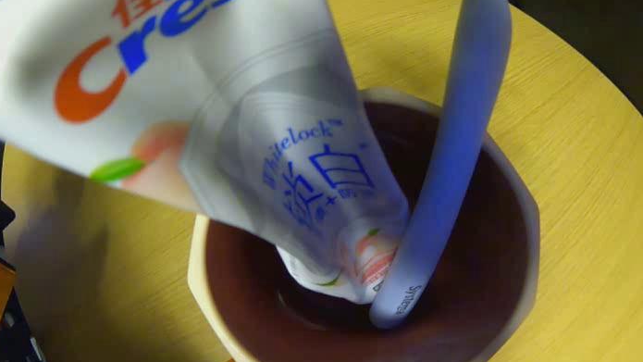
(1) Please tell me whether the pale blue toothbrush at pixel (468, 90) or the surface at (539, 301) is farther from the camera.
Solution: the surface at (539, 301)
